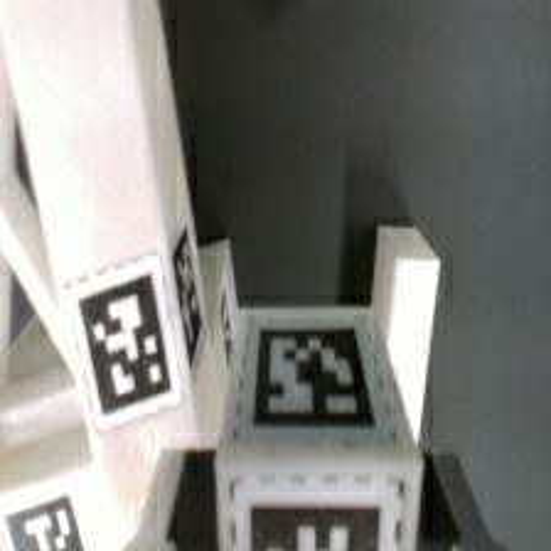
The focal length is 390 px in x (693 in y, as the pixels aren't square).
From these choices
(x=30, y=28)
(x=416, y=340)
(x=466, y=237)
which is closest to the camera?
(x=30, y=28)

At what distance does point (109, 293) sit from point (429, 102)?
15.8cm

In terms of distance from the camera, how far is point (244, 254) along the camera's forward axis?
0.21 m

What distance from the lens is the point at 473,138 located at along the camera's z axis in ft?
0.65

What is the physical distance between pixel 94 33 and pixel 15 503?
0.08 meters

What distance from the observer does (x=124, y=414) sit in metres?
0.11

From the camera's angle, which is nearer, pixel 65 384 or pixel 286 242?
pixel 65 384

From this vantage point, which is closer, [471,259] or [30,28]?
[30,28]

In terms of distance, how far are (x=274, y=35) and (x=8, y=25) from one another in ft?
0.38

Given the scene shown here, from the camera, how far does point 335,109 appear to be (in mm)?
193

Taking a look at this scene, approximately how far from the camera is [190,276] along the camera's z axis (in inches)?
4.86

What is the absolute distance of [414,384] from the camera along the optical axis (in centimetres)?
19.2

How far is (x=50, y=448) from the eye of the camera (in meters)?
0.12

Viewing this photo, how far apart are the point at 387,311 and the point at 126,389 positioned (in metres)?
0.12

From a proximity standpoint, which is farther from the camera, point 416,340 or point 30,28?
point 416,340

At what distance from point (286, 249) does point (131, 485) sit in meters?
0.11

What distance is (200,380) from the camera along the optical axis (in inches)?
4.86

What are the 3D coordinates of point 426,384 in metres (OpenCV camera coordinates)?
(0.085, 0.037, 0.225)

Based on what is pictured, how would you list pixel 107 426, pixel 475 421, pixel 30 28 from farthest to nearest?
pixel 475 421 > pixel 107 426 > pixel 30 28

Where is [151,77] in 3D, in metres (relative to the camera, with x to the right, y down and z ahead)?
(-0.035, -0.030, 0.106)

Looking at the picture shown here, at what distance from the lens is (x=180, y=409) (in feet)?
0.37

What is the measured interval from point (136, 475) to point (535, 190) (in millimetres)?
206

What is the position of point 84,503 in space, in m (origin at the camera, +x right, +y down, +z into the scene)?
(-0.059, 0.040, 0.119)
